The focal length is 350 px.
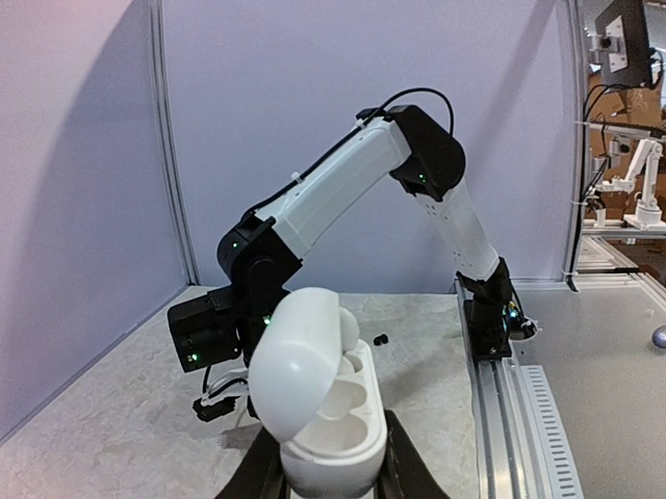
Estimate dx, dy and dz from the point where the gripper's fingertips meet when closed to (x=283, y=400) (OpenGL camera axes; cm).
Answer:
(-0.9, 2.2, 2.8)

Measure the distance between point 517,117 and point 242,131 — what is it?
0.642 m

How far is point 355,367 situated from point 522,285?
80.1 centimetres

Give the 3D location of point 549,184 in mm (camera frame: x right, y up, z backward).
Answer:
(496, 135, -686)

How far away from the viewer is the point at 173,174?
2.955ft

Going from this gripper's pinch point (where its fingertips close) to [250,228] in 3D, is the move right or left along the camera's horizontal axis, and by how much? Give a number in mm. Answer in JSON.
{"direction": "left", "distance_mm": 81}

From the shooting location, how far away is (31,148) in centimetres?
48.1

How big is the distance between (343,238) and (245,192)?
0.907ft

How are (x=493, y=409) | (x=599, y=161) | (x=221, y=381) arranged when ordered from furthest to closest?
(x=599, y=161) > (x=493, y=409) > (x=221, y=381)

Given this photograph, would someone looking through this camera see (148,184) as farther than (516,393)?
Yes

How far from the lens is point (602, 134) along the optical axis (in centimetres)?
68.3

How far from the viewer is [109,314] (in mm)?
688

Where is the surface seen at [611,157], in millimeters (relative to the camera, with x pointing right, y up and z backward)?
(690, 213, -660)

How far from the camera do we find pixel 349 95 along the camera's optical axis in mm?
735

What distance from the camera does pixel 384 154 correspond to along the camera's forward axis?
370mm

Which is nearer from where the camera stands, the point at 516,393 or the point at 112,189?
the point at 516,393

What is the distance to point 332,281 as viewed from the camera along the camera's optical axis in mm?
898

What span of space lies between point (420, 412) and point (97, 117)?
854 mm

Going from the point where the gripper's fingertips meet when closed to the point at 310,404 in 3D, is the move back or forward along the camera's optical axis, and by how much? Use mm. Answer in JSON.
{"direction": "back", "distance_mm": 28}

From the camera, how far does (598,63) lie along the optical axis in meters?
0.553

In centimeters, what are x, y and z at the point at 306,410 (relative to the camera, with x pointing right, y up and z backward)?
(-0.5, -3.3, -6.4)

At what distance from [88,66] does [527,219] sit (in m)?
1.053

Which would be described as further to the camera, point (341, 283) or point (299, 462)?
point (341, 283)

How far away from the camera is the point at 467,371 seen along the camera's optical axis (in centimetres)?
51.5

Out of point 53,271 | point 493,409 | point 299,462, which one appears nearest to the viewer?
point 299,462

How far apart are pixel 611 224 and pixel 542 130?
686 mm

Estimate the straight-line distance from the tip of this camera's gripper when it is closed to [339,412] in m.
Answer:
0.021
